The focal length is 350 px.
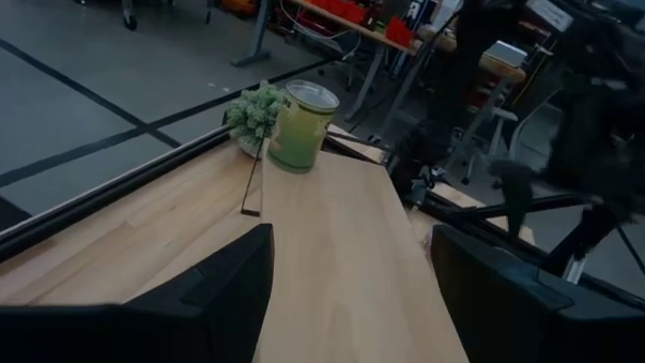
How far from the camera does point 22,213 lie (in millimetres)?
1432

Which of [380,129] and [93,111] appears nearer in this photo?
[93,111]

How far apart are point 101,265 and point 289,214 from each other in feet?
0.81

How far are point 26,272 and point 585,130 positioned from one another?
65.9 centimetres

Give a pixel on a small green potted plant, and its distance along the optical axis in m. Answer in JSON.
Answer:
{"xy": [256, 115], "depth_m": 0.631}

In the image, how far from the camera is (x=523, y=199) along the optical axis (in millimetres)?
421

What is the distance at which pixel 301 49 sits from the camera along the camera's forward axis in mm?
4916

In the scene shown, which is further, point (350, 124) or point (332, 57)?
point (332, 57)

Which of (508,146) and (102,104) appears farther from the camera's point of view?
(508,146)

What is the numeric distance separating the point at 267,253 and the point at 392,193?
42.5cm

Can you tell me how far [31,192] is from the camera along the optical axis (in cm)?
155.0

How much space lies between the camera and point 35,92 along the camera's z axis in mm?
2138

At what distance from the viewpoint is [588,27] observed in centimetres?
41.2

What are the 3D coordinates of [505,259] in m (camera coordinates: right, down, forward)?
(0.043, 0.018, 0.080)

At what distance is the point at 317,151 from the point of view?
0.46 meters

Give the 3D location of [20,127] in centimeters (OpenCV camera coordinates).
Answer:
(-160.9, -28.5, 185.9)

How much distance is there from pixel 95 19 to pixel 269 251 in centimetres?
420.4

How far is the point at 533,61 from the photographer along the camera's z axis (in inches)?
126.19
